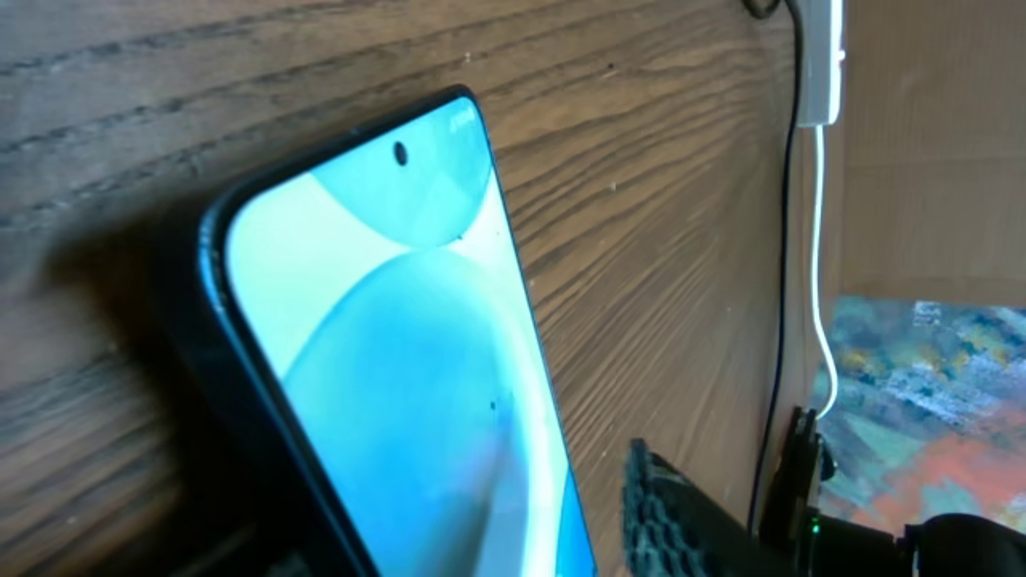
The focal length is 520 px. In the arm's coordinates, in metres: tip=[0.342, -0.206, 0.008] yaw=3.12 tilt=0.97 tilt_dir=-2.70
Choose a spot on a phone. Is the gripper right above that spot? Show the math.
Phone: at (350, 319)
Going straight down, the gripper lands at: (422, 443)
Offset right in the picture ≈ -0.033 m
Offset up in the picture ≈ 0.032 m
Picture right, in the arm's axes = (cos(yaw), sin(yaw)) = (cos(3.12), sin(3.12)) = (-1.000, 0.022)
Picture up, in the arm's axes = (-sin(yaw), cos(yaw)) = (-0.022, -1.000)
Move = offset right × picture right + offset up × picture up = -0.033 × (-1.000, 0.022) + 0.032 × (-0.022, -1.000) = (0.032, -0.033) m
New position = tip + move = (0.342, -0.206) + (0.032, -0.033) = (0.374, -0.239) m
Distance to move = √(0.032² + (-0.033)²) = 0.046 m
Lined up (within 0.02 m)? 0.046 ≥ 0.02, so no
